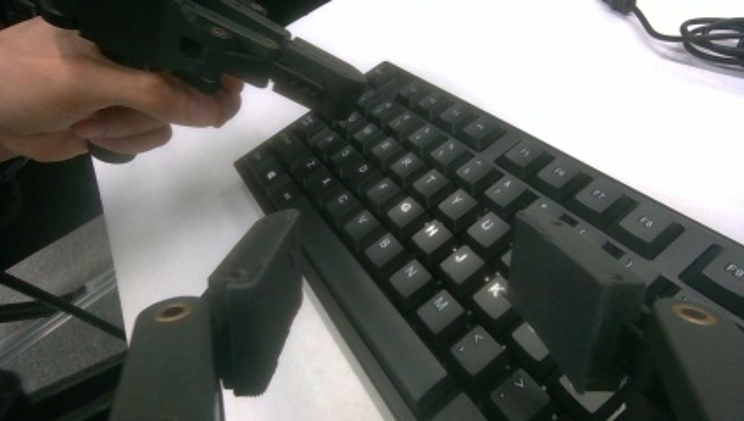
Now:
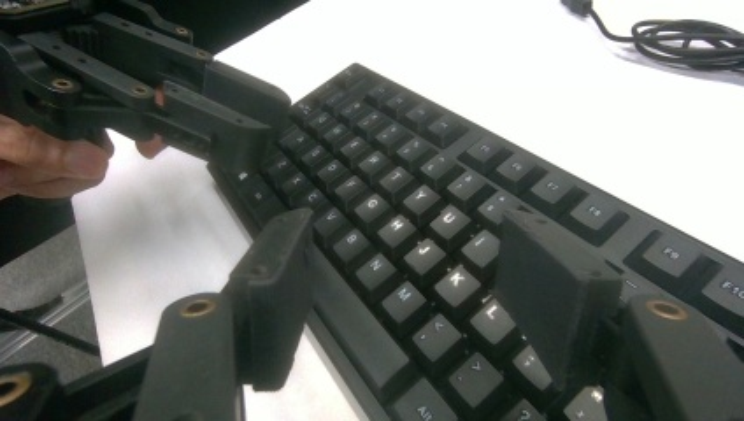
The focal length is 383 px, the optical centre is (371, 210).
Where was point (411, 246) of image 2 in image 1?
[447, 253]
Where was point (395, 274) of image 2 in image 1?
[430, 281]
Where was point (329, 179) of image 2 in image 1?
[359, 181]
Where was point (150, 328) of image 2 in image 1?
hidden
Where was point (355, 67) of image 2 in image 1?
[385, 65]
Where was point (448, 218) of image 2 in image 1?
[486, 225]
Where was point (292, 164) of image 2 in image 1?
[321, 164]
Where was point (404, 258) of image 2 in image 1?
[440, 265]
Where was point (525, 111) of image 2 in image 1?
[564, 113]
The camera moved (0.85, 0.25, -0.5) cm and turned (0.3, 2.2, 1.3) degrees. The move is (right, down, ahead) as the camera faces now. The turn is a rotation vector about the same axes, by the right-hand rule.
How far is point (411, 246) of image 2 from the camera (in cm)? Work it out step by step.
Match in image 1: (447, 253)
Lens distortion: small
Corrected for the turn = (447, 253) rotated by (-0.3, -2.2, -1.3) degrees = (433, 253)
Parallax in x = 433 - 411 = 22 px
Pixels from centre = 433 - 371 = 62 px
Depth = (focal length × move right - pixels from centre × move ahead) / parallax = (383 × 0.85 - 62 × (-0.5)) / 22 = (325.55 - (-31)) / 22 = 356.55 / 22 = 16.2 cm
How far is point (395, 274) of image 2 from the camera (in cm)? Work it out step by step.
Match in image 1: (430, 281)
Lens distortion: small
Corrected for the turn = (430, 281) rotated by (-0.3, -2.2, -1.3) degrees = (417, 282)
Parallax in x = 417 - 395 = 22 px
Pixels from centre = 417 - 371 = 46 px
Depth = (focal length × move right - pixels from centre × move ahead) / parallax = (383 × 0.85 - 46 × (-0.5)) / 22 = (325.55 - (-23)) / 22 = 348.55 / 22 = 15.8 cm
